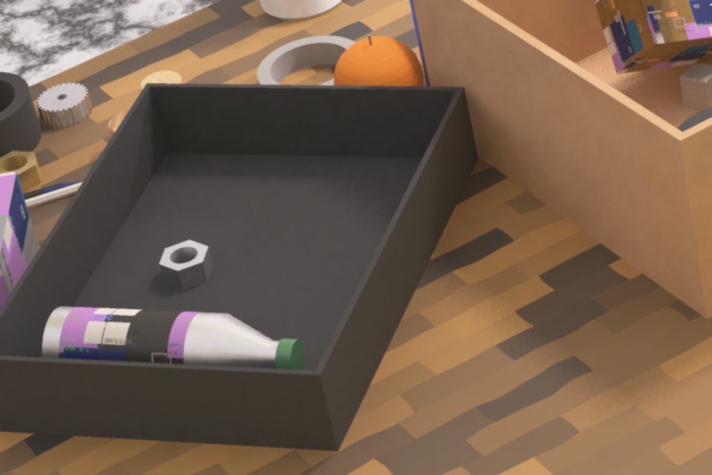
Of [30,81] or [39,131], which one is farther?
[30,81]

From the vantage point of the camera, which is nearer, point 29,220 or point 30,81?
point 29,220

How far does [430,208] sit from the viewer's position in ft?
8.222

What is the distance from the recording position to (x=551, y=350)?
2.375 metres

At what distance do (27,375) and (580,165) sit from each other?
1.575ft

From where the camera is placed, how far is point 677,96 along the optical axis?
8.653ft

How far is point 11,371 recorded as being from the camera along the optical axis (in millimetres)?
2378

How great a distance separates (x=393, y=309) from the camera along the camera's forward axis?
2.428m

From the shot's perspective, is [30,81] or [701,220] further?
[30,81]

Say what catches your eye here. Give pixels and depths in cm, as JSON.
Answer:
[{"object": "gear", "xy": [64, 105], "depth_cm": 279.0}, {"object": "block", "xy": [697, 87], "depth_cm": 259.8}]

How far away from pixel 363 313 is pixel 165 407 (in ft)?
0.562

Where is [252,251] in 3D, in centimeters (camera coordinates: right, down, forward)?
(-8.8, 1.2, 256.3)

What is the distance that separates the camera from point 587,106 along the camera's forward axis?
2.391 m

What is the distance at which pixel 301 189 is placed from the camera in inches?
103.46

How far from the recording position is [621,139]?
236.3cm

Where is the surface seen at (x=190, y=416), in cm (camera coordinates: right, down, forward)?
(-12.9, 14.0, 234.7)

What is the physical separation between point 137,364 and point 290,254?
0.258 m

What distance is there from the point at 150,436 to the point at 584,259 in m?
0.389
